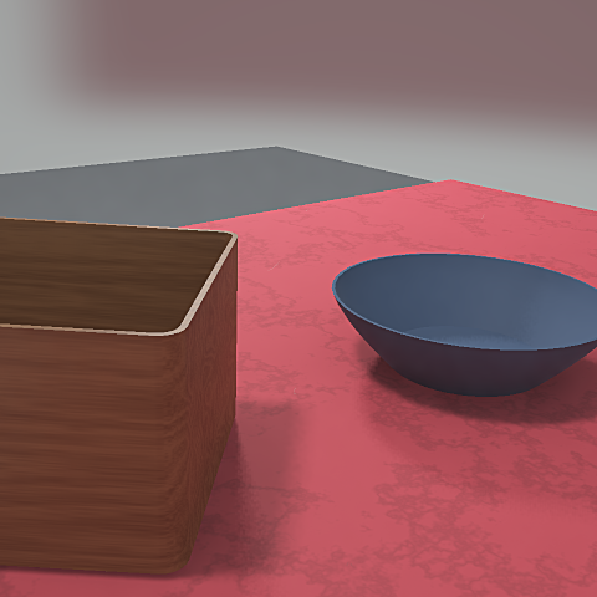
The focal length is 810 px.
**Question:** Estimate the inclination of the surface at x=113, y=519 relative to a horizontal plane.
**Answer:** 90 deg.

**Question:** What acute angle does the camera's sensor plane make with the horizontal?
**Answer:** 70 deg.

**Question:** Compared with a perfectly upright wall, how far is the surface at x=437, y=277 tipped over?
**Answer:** 38 deg.

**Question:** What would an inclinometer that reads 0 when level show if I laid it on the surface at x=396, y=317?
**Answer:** 46 deg.

